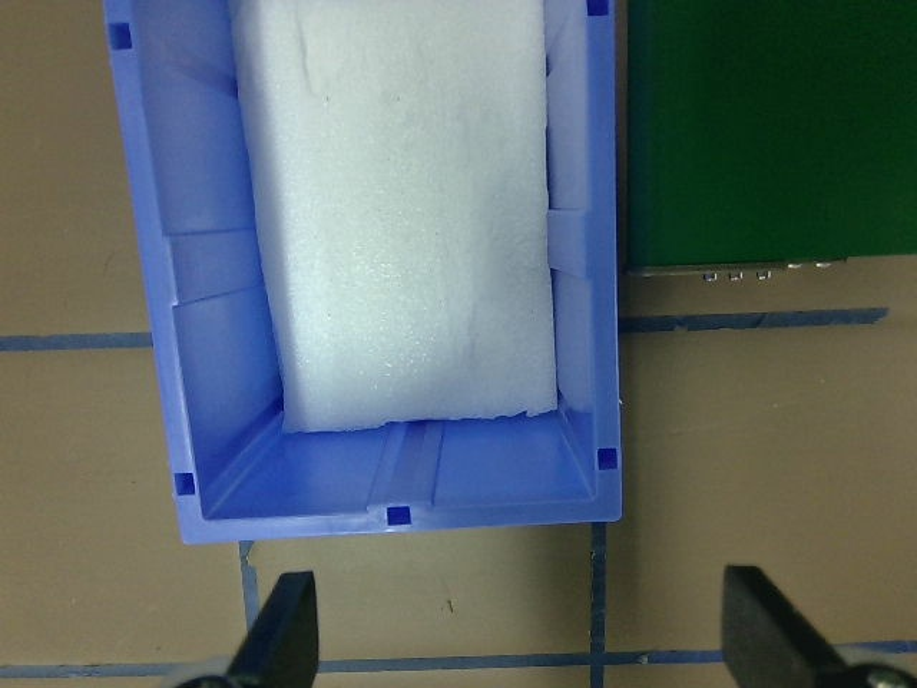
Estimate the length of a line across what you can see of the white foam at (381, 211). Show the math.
Actual size ≈ 16.6 cm
Endpoints: (256, 216), (546, 206)
Apparent size = √((546 - 256)² + (216 - 206)²) = 290 px
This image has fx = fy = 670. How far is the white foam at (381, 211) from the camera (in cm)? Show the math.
Distance from the camera = focal length × actual size / apparent size = 670 × 16.6 / 290 = 38.4 cm
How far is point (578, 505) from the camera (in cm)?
30.9
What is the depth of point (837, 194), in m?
0.345
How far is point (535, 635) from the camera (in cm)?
47.4
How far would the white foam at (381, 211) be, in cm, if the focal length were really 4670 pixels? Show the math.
Distance from the camera = focal length × actual size / apparent size = 4670 × 16.6 / 290 = 267.3 cm
